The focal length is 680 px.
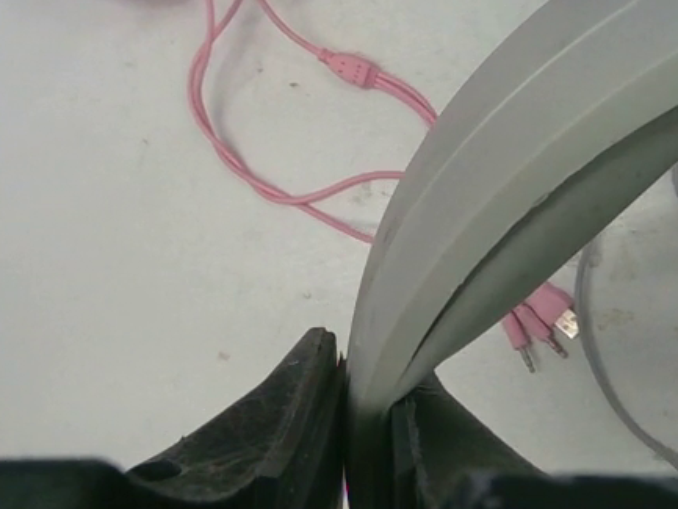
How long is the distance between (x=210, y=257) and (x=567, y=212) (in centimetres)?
36.8

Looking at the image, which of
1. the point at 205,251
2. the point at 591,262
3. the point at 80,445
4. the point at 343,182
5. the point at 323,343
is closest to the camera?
the point at 323,343

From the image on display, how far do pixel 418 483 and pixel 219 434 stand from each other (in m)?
0.031

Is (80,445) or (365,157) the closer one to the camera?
(365,157)

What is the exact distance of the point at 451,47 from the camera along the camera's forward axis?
38.4 centimetres

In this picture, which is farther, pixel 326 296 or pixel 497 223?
pixel 326 296

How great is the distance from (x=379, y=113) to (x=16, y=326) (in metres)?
0.315

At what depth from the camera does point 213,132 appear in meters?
0.447

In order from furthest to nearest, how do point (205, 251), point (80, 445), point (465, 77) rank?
point (80, 445)
point (205, 251)
point (465, 77)

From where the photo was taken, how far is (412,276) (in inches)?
3.81

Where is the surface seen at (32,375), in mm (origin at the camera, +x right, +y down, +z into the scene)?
(-222, 88, 507)

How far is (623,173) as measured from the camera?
9.5 centimetres

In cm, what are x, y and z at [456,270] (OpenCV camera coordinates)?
(1.6, 0.2, 9.3)

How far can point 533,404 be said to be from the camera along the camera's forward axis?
0.359 metres

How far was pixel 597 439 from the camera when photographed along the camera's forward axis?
0.345 m

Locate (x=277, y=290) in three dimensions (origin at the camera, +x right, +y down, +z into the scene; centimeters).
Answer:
(-3.7, 2.2, 42.5)

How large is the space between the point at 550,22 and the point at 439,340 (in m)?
0.051

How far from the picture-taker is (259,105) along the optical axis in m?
0.434

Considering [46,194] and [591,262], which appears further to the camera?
[46,194]

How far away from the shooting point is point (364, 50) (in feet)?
1.331

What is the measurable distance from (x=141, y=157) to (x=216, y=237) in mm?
81

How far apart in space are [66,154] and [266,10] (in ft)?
0.640

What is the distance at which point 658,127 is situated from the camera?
3.54 inches
